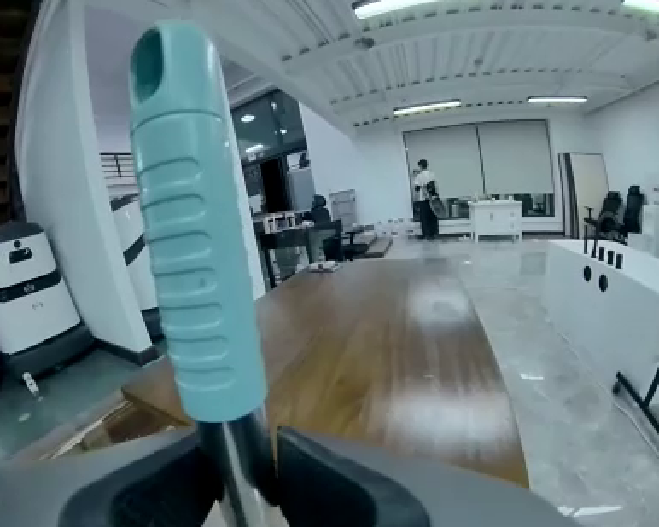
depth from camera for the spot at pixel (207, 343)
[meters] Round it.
Around 0.06m.
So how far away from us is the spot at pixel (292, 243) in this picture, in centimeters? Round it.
Approximately 221cm.
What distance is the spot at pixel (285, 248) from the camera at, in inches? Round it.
Depth: 89in.
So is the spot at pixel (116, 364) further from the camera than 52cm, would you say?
Yes
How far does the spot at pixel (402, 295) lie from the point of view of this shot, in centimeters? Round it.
About 70cm from the camera.
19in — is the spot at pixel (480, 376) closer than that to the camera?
Yes
